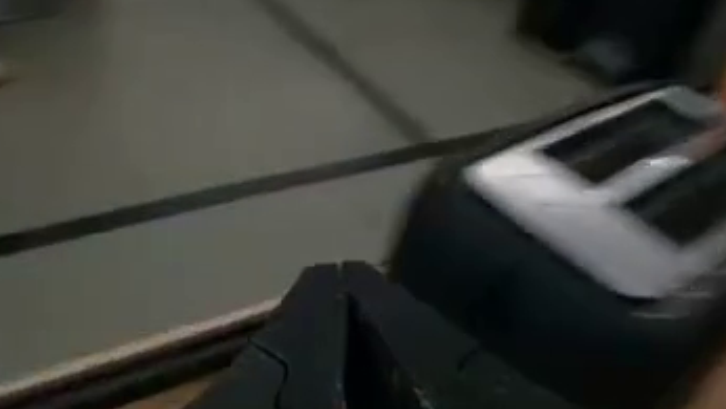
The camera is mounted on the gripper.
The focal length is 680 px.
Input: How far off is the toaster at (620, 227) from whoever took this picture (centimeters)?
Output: 30.5 cm
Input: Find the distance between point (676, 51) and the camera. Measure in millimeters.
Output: 3044 mm
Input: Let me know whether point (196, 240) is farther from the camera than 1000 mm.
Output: yes
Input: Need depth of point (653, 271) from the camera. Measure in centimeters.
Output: 28.7 cm
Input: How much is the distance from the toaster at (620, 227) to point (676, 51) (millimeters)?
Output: 3073 mm
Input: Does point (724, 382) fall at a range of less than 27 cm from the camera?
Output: no
